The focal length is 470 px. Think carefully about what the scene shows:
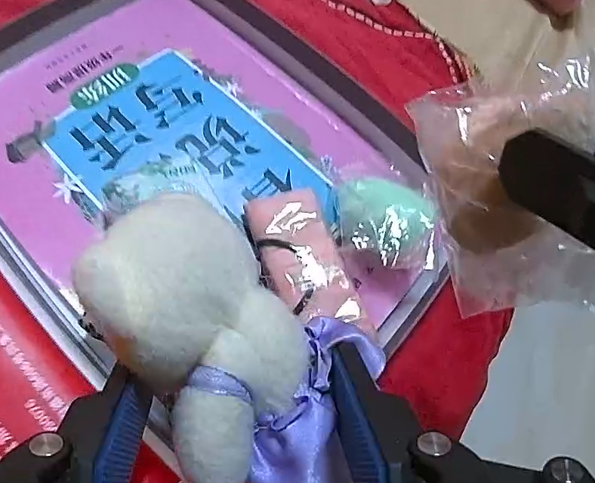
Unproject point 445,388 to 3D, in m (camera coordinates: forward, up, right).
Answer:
(0.267, -0.090, 0.092)

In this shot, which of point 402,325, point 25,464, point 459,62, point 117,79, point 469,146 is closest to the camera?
point 25,464

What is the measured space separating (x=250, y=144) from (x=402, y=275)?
124 millimetres

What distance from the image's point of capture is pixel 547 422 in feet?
2.80

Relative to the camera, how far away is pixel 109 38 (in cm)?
28.8

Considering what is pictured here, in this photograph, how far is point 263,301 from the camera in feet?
0.36

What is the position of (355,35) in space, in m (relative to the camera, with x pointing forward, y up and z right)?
(0.348, 0.165, 0.050)

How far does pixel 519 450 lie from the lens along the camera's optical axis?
810 millimetres

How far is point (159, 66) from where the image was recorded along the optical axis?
0.952ft

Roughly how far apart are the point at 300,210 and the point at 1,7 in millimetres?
289

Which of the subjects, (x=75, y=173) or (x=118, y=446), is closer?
(x=118, y=446)

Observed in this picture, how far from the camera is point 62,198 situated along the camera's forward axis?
237 millimetres

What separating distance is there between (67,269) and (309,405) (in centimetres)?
17.0

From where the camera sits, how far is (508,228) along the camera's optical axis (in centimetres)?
11.4

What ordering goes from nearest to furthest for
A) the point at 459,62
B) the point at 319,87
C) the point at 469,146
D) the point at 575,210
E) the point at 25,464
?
the point at 25,464
the point at 575,210
the point at 469,146
the point at 319,87
the point at 459,62

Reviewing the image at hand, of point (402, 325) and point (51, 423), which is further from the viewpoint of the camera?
point (402, 325)

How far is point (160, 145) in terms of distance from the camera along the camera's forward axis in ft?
0.87

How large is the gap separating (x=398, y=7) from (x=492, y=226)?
327 mm

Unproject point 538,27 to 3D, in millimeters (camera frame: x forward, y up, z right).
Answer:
(475, 259, 307)

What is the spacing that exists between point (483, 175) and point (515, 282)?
3.2 centimetres

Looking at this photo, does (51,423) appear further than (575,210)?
Yes

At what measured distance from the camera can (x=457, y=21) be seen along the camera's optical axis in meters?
0.42

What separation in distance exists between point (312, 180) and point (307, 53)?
0.298ft
